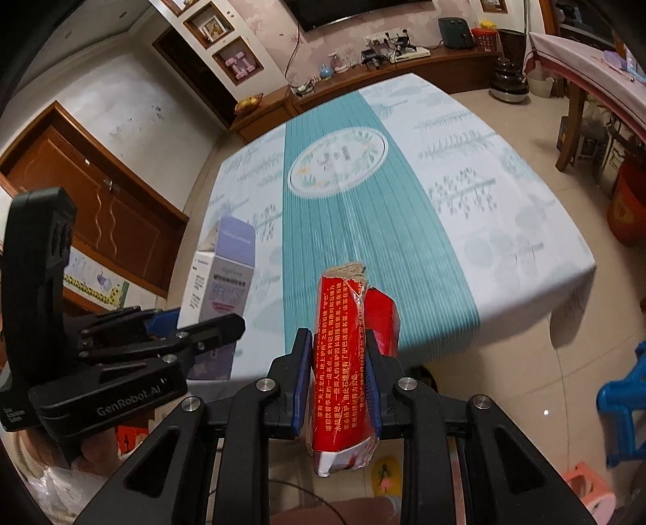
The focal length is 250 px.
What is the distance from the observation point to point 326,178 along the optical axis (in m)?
0.422

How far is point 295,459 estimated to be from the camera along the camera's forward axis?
808 millimetres

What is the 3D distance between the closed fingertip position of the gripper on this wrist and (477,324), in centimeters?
18.6

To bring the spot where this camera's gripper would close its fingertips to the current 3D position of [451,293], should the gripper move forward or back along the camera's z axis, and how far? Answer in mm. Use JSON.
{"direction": "forward", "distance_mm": 117}

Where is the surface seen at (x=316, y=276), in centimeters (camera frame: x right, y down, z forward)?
(-2.0, 0.2, 32.1)

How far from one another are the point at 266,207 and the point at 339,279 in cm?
39.6

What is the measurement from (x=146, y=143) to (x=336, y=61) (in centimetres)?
219.0

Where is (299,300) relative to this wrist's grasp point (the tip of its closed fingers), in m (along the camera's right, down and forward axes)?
(-0.043, -0.004, 0.187)

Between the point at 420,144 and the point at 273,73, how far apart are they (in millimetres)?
2136

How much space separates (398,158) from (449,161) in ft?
0.286

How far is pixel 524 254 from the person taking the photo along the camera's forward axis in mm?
222

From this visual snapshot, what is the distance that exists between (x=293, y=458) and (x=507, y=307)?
3.271 feet

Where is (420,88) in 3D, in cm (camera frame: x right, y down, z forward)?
(22.2, -46.6, 46.3)

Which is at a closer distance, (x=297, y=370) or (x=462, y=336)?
(x=297, y=370)

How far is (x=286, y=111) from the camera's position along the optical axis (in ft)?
5.156

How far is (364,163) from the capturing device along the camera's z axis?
396mm

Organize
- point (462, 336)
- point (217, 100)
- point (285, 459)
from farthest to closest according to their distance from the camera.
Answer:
point (217, 100)
point (285, 459)
point (462, 336)

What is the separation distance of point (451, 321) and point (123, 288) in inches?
88.20

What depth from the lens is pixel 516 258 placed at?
0.226 meters

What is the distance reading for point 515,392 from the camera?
0.631 meters

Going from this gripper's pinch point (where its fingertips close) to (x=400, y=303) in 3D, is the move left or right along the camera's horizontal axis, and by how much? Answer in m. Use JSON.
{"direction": "right", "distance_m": 0.074}

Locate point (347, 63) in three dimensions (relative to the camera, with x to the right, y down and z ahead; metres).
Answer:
(0.143, -1.913, 1.639)

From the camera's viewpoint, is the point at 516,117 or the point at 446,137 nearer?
the point at 446,137

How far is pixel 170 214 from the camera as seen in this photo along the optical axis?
2.160 meters

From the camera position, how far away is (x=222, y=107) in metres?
2.871

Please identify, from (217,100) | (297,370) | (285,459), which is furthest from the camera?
(217,100)

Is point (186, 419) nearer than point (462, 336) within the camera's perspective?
Yes
